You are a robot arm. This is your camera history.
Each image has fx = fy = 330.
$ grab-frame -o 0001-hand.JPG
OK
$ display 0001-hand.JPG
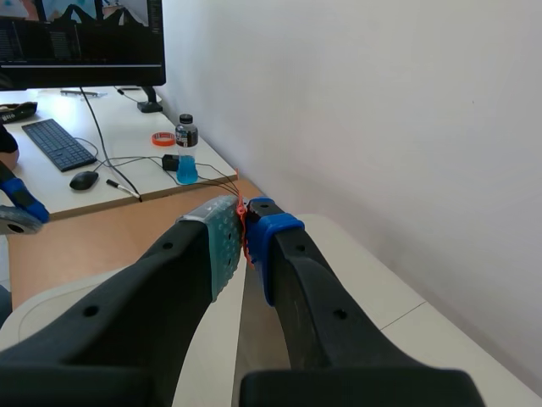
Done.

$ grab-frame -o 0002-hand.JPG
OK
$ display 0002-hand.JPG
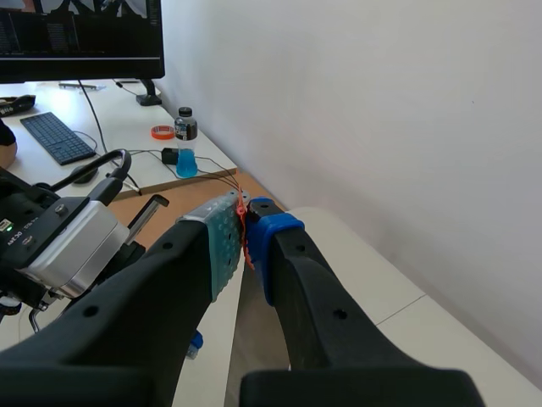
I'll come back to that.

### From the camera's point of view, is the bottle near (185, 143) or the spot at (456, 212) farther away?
The bottle near (185, 143).

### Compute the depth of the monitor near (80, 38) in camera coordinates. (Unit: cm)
114.8 cm.

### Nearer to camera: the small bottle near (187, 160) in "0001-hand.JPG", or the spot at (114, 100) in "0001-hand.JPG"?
The small bottle near (187, 160) in "0001-hand.JPG".

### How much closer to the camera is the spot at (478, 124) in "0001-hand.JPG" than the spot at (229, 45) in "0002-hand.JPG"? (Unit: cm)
53.7 cm.

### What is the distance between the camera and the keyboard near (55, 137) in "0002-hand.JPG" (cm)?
115.7 cm.

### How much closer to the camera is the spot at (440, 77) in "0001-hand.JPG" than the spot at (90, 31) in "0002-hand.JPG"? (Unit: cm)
59.9 cm.

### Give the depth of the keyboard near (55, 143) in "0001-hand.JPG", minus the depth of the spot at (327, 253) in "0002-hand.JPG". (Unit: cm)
60.1 cm.

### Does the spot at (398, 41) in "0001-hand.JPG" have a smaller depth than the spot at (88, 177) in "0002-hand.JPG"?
Yes.

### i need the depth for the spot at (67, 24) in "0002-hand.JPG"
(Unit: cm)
111.2 cm.

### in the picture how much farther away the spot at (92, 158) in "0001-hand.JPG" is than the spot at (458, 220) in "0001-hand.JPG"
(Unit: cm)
52.8 cm.

